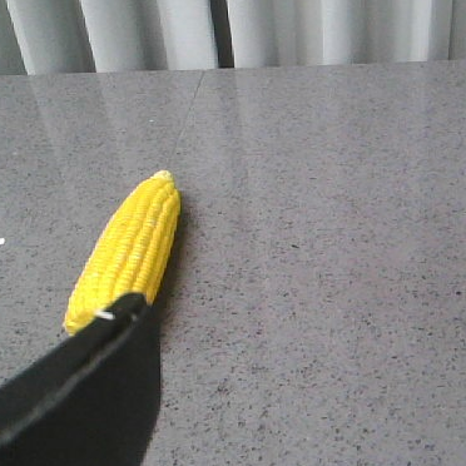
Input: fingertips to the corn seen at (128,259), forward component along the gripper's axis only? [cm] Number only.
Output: 24.5
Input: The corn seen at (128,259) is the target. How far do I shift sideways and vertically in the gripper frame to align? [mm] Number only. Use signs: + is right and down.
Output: (-128, 123)
